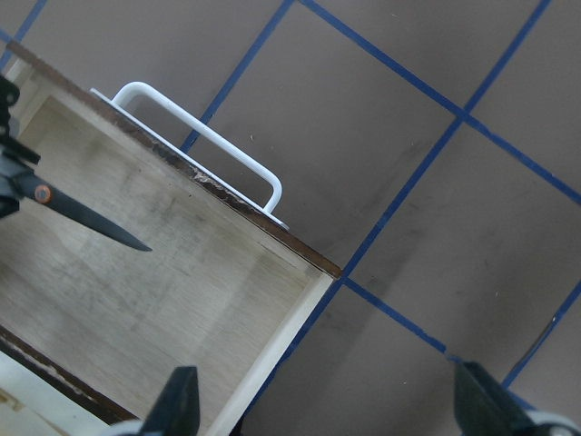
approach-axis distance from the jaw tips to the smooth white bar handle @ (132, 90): 0.222 metres
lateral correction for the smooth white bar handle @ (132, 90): left
